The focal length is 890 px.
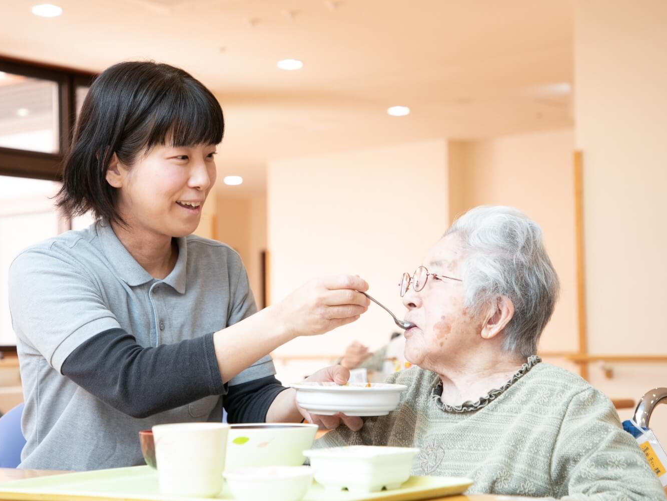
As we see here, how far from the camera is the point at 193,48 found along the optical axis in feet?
20.5

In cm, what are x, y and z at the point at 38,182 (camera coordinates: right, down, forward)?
(-239, -55, 714)

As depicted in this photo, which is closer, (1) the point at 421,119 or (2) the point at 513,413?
(2) the point at 513,413

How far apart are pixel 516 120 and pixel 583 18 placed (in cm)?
353

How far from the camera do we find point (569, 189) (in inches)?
353

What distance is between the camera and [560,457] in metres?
1.25

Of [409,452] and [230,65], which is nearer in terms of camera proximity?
[409,452]

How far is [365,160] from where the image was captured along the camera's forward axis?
9.97 meters

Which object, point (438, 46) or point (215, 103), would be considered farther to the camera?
point (438, 46)

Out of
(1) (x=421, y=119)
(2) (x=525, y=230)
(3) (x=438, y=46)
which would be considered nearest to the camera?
(2) (x=525, y=230)

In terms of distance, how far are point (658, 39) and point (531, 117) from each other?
361cm

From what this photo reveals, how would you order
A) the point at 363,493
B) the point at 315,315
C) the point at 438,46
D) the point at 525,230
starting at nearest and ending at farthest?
the point at 363,493, the point at 315,315, the point at 525,230, the point at 438,46

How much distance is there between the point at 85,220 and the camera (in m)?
7.28

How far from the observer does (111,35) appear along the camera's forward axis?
233 inches

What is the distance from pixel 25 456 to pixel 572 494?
972 mm

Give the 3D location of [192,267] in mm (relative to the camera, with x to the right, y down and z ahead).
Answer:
(-282, 35, 1773)

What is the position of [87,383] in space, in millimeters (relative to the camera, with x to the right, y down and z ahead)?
(-382, 205, 1368)

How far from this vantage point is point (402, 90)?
7454 millimetres

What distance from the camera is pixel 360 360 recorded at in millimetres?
3821

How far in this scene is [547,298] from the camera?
1531mm

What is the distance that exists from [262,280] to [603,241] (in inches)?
342

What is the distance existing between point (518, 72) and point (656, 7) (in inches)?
80.7

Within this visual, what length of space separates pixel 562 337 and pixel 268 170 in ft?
13.2
